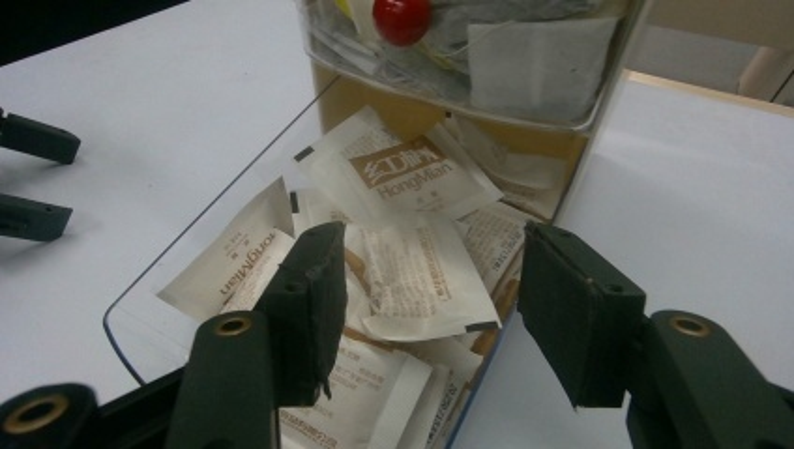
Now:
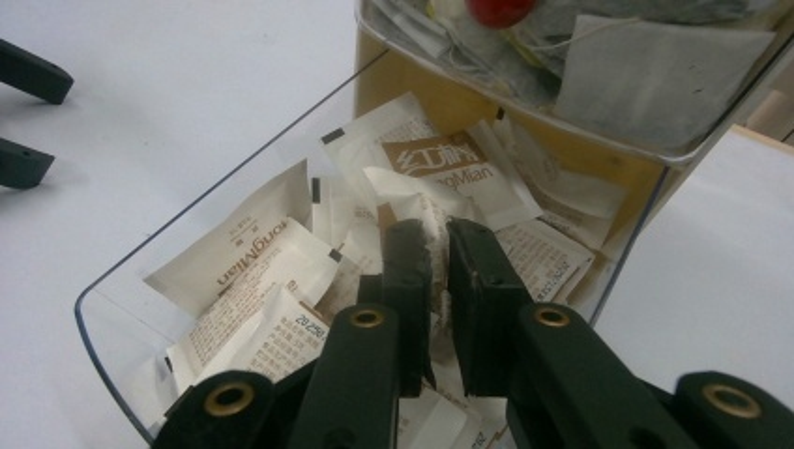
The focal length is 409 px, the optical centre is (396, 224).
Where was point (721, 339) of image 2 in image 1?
[689, 286]
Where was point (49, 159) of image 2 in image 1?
[68, 212]
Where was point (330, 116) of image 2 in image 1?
[299, 138]
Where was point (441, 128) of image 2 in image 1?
[400, 133]
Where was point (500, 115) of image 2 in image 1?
[448, 115]
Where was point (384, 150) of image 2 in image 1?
[352, 164]
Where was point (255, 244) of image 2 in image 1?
[249, 255]
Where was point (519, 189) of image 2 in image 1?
[479, 178]
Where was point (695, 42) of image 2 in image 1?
[560, 32]
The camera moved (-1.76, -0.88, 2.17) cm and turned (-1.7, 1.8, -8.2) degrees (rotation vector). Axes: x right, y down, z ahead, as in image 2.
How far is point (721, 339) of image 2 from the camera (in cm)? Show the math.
Match in image 1: (689, 286)
Lens distortion: small
Corrected for the turn = (689, 286) rotated by (1.7, -1.8, 8.2) degrees = (658, 312)
Shift in x = 658 - 721 = -63 px
Pixels from centre = 658 - 396 = 262 px
Depth = (focal length · move right - pixels from centre · move ahead) / shift = (409 · (-1.76) - 262 · 2.17) / (-63) = (-719.84 - 568.54) / (-63) = -1288.38 / (-63) = 20.5 cm
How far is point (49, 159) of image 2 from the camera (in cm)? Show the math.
Match in image 1: (68, 212)
Lens distortion: small
Corrected for the turn = (68, 212) rotated by (1.7, -1.8, 8.2) degrees = (51, 150)
Shift in y = 150 - 159 = -9 px, too small to triangulate
Depth by eye ≈ 20.7 cm
